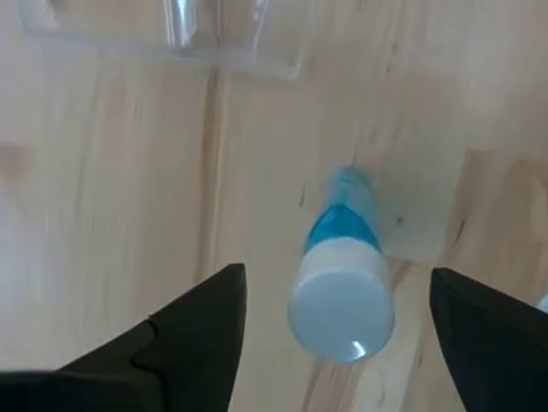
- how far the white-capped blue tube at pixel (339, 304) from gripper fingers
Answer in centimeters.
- 1.3 cm.
